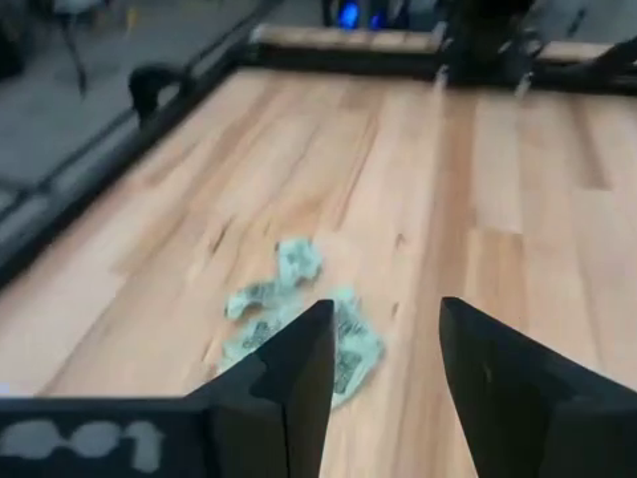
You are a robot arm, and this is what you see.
(1) What is the distance between the camera and the surface at 256,51? Reply in plain English.
Solution: The distance from the camera to the surface at 256,51 is 69.1 cm.
(2) So how much further back is the surface at 203,77 than the surface at 234,145, then? Reply in plain English.
Solution: The depth gap between the surface at 234,145 and the farther surface at 203,77 is 10.4 cm.
(3) what depth is the surface at 455,392 at
Reply in plain English.
Solution: The surface at 455,392 sits 9.2 cm from the camera.
(4) Which has more distance from the camera: the surface at 474,331 or the surface at 254,324? Reply in plain English.
Solution: Seen from the camera, of the surface at 254,324 and the surface at 474,331 the further one is the surface at 254,324.
(5) How much distance separates the camera from the surface at 27,90? Reply in plain English.
Solution: The camera is separated from the surface at 27,90 by 288.7 cm.
